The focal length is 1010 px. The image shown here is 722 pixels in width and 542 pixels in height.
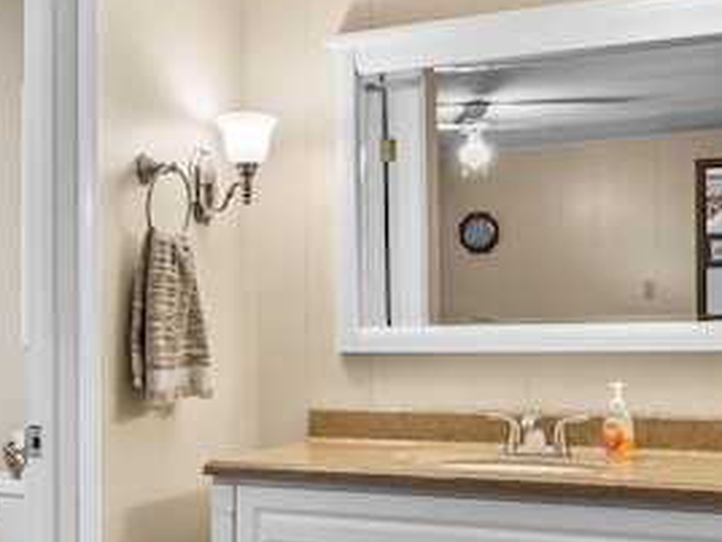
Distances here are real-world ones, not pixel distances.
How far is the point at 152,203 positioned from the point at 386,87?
0.74 m

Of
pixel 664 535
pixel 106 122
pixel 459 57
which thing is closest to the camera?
pixel 664 535

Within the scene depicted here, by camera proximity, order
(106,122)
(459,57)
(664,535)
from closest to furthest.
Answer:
(664,535) < (106,122) < (459,57)

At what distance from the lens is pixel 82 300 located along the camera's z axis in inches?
85.3

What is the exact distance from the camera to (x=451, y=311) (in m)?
2.69

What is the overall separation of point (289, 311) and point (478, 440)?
2.10 ft

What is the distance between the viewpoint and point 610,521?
1956 millimetres

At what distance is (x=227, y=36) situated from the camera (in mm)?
2830

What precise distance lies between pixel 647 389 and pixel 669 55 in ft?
2.69

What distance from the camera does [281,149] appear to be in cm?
288

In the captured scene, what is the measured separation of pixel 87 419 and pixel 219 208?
750mm

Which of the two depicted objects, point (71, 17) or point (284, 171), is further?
point (284, 171)

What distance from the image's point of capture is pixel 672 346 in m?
2.47

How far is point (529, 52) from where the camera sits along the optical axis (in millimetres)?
2634

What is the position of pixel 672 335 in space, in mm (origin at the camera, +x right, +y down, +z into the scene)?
(747, 158, 2466)

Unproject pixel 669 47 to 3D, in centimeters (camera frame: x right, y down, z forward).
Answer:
(75, -54, 254)

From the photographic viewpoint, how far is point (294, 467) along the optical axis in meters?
2.17

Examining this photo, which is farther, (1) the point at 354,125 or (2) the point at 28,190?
(1) the point at 354,125

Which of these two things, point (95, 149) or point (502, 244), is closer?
point (95, 149)

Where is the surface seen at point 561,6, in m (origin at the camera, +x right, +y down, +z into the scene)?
(0.50, -0.66, 2.60)

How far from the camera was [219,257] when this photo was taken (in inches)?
108

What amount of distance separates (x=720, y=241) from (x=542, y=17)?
71 cm

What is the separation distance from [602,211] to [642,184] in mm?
115
